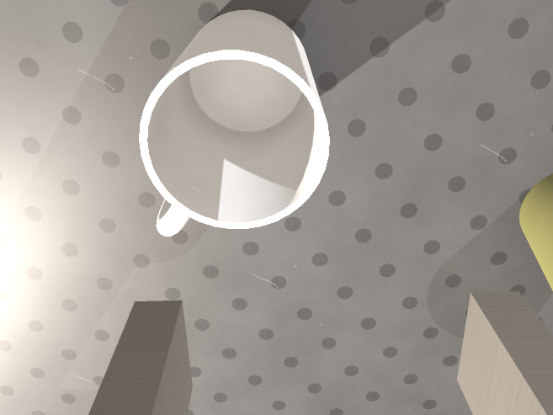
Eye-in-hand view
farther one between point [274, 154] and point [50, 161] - point [50, 161]
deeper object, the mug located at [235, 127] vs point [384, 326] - point [384, 326]
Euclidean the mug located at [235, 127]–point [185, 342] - 0.203 metres
